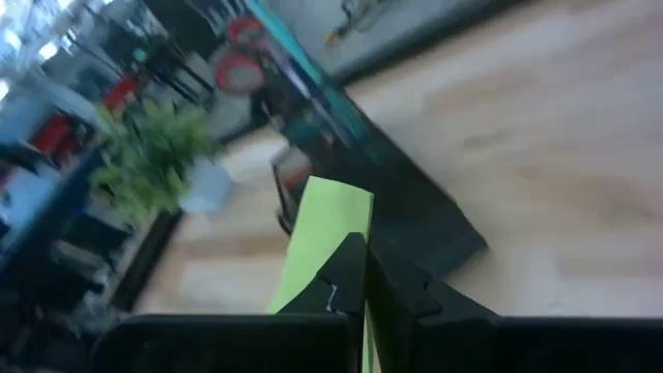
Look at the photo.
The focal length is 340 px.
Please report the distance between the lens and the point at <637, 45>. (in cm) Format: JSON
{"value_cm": 20.7}
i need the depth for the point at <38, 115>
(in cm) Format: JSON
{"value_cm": 338.9}
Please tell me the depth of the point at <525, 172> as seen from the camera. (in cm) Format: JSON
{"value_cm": 20.9}
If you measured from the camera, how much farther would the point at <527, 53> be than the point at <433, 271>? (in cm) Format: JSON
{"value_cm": 6.3}
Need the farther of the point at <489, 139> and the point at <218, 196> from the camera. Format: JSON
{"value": "point at <218, 196>"}
